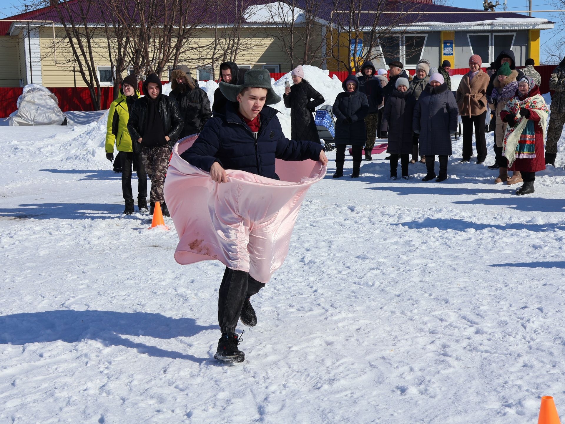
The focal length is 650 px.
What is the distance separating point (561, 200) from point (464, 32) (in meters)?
26.2

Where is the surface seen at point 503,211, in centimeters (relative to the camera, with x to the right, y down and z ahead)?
(291, -1, 849)

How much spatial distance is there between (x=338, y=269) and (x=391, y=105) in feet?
20.8

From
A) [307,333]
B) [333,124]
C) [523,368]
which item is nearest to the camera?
[523,368]

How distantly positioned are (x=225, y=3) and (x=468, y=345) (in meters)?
26.9

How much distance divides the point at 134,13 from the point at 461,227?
15.0 meters

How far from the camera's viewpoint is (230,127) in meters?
3.98

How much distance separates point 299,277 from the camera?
229 inches

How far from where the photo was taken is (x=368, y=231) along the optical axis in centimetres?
762

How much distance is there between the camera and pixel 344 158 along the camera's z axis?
13859mm

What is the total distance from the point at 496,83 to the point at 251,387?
924cm

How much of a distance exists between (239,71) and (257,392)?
2239 mm

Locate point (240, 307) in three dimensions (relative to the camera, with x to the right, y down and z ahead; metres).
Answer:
(-0.26, 0.58, 3.93)

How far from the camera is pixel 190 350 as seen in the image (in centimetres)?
415

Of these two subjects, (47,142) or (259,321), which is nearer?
(259,321)

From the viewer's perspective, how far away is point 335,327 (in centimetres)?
447

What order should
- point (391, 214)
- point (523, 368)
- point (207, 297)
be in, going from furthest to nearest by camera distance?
point (391, 214) > point (207, 297) > point (523, 368)

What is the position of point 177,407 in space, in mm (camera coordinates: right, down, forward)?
(-540, 1003, 3328)

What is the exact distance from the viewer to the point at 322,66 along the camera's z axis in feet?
108

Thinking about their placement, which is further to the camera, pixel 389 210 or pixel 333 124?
pixel 333 124

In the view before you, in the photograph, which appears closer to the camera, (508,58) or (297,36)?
(508,58)

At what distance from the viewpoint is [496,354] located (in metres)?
3.85

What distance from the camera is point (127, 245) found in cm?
736
